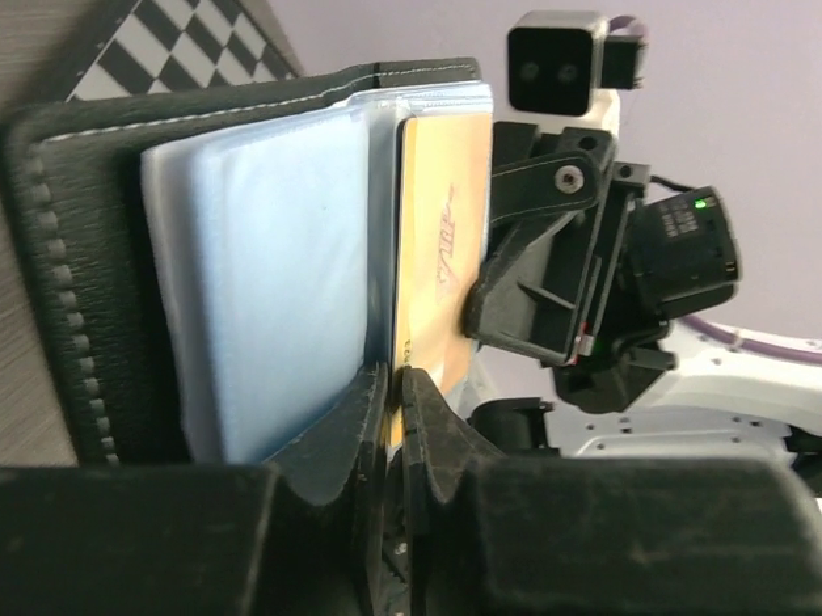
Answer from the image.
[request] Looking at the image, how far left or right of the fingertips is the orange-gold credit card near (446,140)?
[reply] right by 0.014m
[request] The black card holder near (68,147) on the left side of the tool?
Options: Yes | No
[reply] Yes
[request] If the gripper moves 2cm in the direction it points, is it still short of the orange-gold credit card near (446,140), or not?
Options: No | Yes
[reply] Yes
